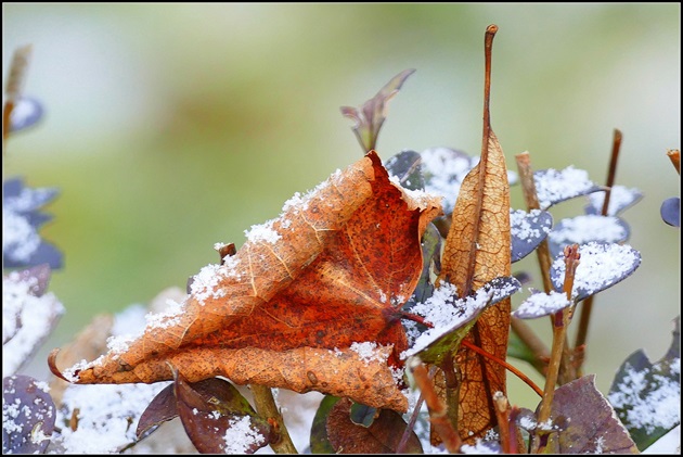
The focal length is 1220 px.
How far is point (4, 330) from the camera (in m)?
0.21
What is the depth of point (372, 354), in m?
0.18
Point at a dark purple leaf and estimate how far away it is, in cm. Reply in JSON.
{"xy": [219, 417], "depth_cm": 18.1}
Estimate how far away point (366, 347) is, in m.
0.18
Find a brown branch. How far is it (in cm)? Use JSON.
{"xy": [435, 407], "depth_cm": 15.8}
